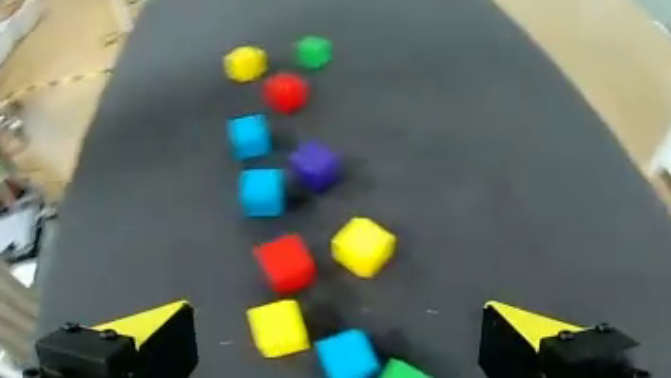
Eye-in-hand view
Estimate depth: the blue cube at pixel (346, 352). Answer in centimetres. roughly 25 centimeters
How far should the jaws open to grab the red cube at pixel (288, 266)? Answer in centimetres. roughly 4 centimeters
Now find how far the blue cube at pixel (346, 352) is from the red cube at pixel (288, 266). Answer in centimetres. roughly 8 centimeters
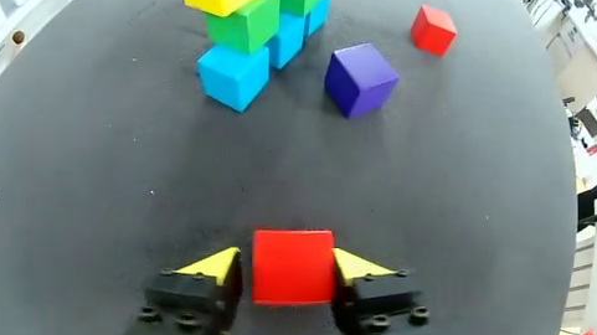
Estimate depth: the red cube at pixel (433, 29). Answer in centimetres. roughly 17 centimeters
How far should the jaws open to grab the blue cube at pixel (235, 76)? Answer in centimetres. roughly 4 centimeters
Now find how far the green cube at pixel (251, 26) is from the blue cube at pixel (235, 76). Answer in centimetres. roughly 3 centimeters
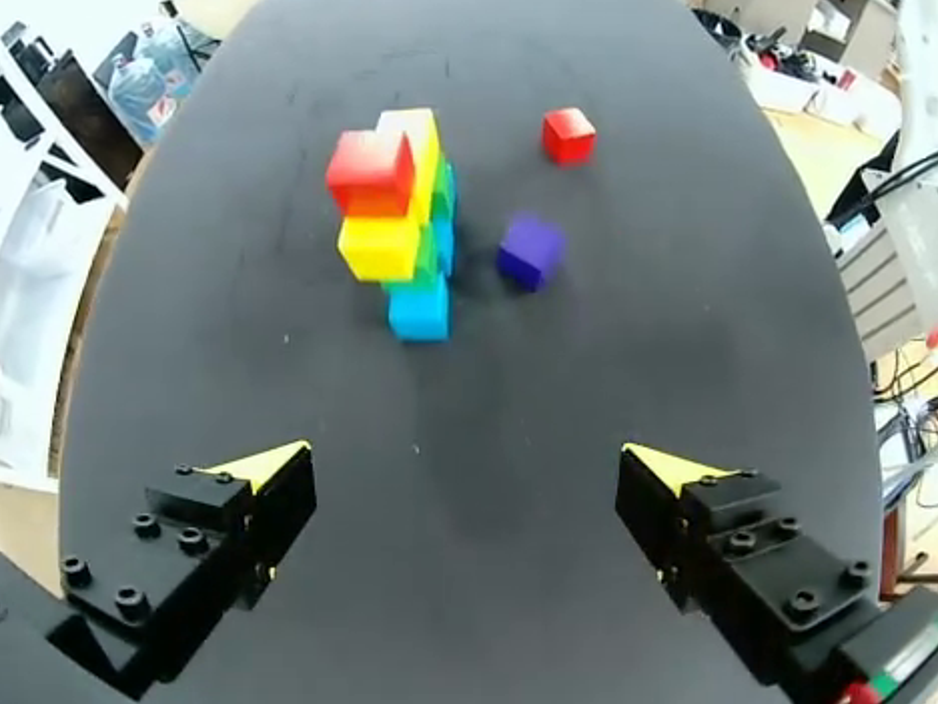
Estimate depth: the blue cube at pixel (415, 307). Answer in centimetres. roughly 24 centimeters
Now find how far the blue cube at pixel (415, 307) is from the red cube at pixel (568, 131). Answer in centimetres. roughly 17 centimeters
